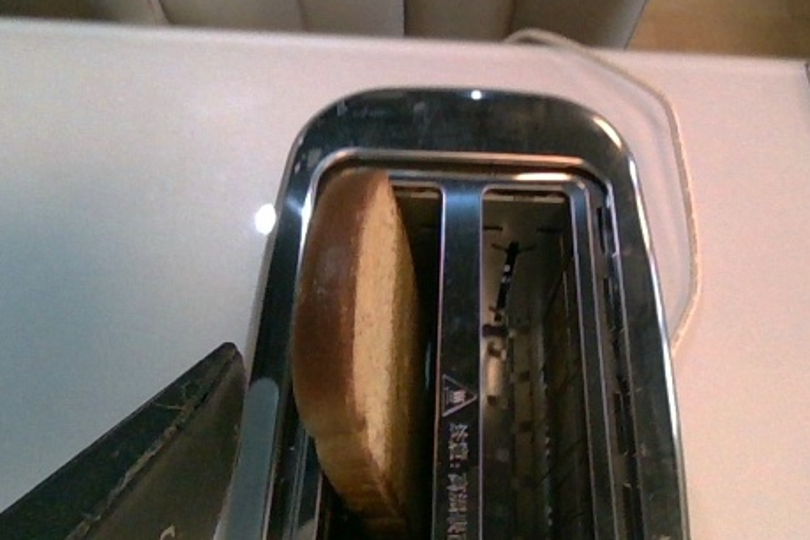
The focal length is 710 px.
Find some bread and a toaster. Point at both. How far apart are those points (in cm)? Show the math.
Bread: pixel (360, 350), depth ≈ 22.0 cm
Toaster: pixel (634, 369), depth ≈ 25.8 cm
Difference in the image plane ≈ 9.5 cm
Depth difference = 25.8 − 22.0 = 3.8 cm
Distance = √(difference in the image plane² + depth difference²) = √(9.5² + 3.8²) = 10.2 cm
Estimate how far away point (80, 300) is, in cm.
46.5
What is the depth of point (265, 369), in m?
0.252
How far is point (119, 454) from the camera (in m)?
0.075
